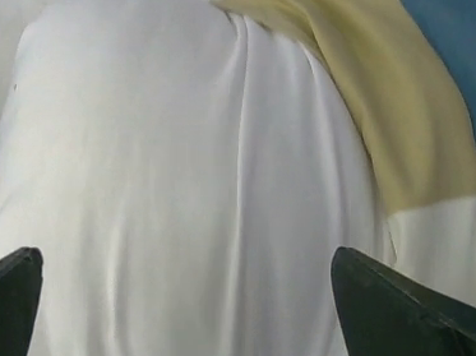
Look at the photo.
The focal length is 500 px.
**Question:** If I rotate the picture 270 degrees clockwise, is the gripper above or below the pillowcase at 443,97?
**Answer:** below

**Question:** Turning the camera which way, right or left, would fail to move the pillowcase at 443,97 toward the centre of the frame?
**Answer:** left

